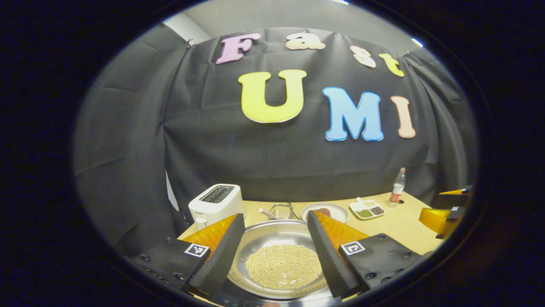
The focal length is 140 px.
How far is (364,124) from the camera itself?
2.021 feet

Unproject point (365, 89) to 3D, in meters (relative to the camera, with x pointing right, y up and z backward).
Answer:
(0.572, 0.460, -0.589)

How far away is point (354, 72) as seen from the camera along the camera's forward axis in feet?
1.905

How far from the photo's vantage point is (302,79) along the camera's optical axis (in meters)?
0.619

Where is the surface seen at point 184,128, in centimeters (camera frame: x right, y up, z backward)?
(-52.4, 18.8, -68.0)

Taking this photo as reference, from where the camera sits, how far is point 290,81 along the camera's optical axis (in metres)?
0.626

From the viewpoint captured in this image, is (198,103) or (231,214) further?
(198,103)

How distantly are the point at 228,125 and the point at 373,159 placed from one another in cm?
83.1

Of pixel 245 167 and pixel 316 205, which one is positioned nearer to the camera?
pixel 316 205

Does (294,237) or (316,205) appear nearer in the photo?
(294,237)

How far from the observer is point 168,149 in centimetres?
69.1

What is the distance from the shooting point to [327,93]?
61.7cm

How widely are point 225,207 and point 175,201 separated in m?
0.665

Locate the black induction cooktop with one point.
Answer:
(238, 299)

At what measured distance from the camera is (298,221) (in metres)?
0.357

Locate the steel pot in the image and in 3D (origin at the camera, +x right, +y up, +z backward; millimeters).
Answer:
(261, 234), at (-33, -267, -343)

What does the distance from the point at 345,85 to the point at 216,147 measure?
2.748 feet

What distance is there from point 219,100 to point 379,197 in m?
1.132

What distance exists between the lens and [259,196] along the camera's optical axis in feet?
2.393
